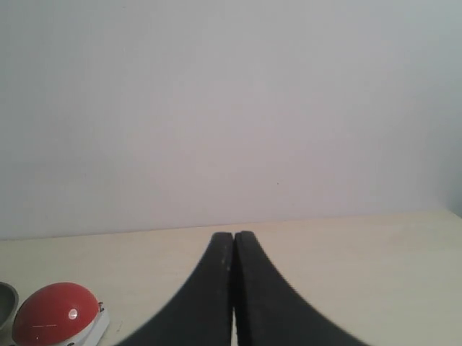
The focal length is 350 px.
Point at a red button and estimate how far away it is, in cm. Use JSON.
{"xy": [54, 313], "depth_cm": 35.6}
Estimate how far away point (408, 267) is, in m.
0.517
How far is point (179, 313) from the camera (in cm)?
7.2
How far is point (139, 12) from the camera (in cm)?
50.7
